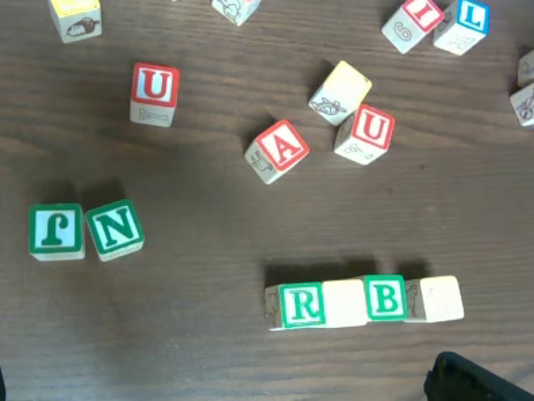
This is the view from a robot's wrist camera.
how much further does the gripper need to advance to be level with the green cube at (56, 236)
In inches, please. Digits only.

6.3

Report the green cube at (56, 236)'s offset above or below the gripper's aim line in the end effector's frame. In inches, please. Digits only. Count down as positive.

+1.9

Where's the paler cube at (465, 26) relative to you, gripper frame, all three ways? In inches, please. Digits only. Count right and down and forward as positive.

(+8.3, -2.3, +12.9)

